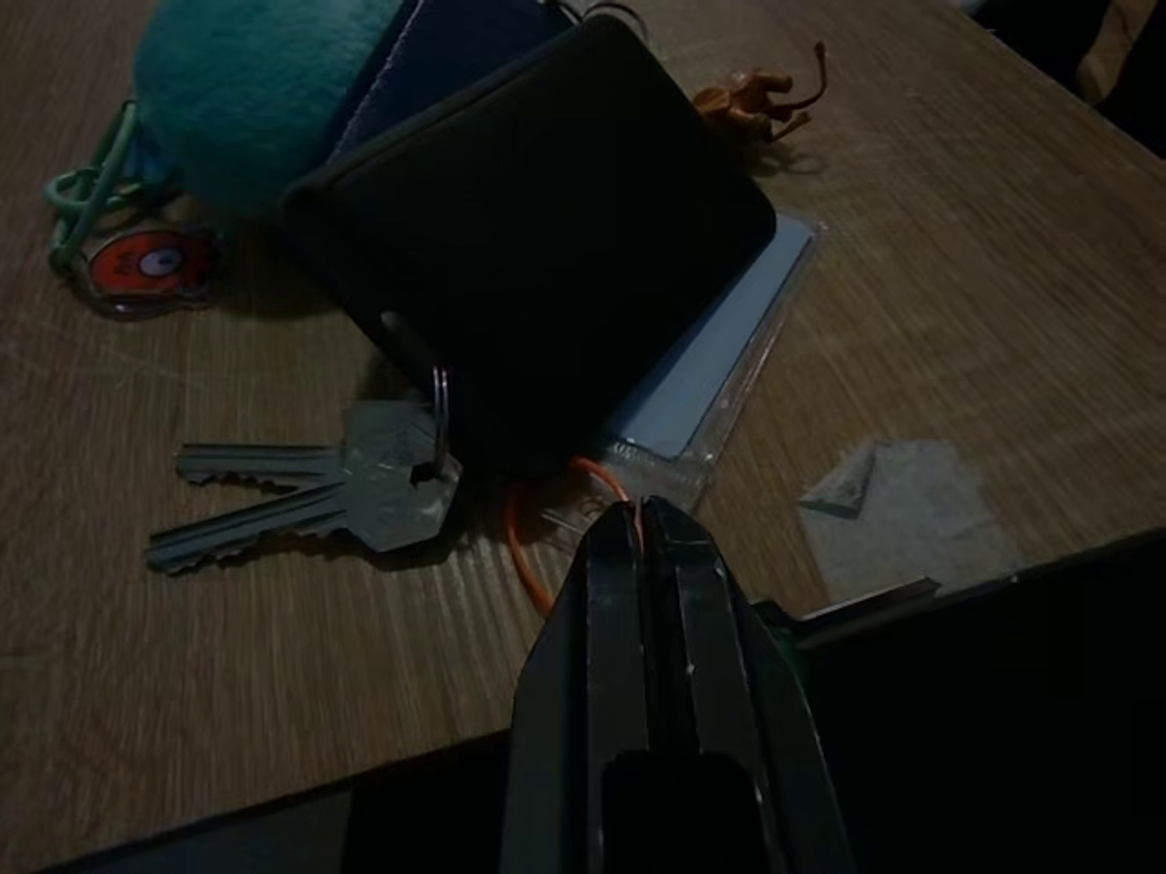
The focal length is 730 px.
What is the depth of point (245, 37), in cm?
15.7
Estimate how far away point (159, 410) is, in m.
0.15
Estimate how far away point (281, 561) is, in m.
0.13
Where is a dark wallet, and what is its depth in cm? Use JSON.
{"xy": [532, 237], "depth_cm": 14.8}
